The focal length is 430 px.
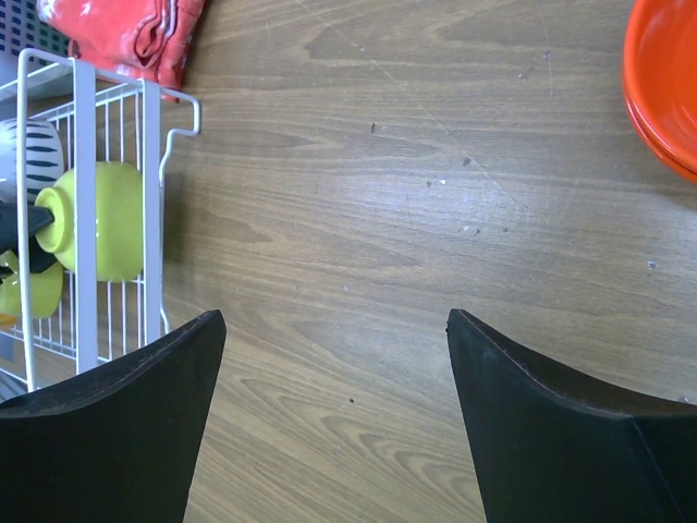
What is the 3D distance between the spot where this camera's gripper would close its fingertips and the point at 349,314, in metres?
0.165

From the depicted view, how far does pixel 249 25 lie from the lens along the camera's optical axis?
356 millimetres

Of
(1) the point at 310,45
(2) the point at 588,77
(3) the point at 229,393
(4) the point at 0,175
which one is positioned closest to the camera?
(2) the point at 588,77

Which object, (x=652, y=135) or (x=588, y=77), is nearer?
(x=652, y=135)

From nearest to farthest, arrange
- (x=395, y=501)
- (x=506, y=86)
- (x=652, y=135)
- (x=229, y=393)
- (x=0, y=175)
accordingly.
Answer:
(x=652, y=135) → (x=506, y=86) → (x=395, y=501) → (x=229, y=393) → (x=0, y=175)

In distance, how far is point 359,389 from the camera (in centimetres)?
31.1

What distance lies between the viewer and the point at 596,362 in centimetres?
22.6

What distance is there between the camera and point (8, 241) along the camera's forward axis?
33.2 cm

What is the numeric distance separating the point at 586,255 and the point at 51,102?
24.98 inches

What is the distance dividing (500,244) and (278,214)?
0.584 feet

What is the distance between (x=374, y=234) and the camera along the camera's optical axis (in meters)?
0.299

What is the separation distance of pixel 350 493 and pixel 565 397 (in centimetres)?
29.1

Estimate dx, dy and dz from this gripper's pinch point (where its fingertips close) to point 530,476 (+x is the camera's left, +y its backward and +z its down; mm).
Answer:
(-40, 68, 21)

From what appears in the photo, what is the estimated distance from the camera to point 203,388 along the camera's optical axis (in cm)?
12.7

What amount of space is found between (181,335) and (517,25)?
243 millimetres

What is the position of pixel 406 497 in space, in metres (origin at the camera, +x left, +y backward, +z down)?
(-0.038, -0.293, 0.161)

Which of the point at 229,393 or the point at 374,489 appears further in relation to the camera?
the point at 229,393

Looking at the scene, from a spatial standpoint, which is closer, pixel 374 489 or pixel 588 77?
pixel 588 77

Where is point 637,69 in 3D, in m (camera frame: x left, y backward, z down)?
(-0.106, -0.156, -0.072)

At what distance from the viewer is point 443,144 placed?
10.55 inches

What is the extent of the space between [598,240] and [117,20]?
17.38 inches

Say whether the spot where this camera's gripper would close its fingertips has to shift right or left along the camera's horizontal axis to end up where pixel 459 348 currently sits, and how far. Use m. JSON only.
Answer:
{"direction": "right", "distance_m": 0.040}

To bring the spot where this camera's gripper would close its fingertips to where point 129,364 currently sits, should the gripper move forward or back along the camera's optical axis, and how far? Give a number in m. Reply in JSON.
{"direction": "back", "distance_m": 0.052}

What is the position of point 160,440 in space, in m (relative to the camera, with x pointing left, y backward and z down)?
(0.045, -0.099, 0.041)

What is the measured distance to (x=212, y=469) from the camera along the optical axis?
40.8 centimetres

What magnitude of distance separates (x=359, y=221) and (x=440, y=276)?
0.232ft

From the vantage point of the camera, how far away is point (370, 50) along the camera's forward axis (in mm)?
294
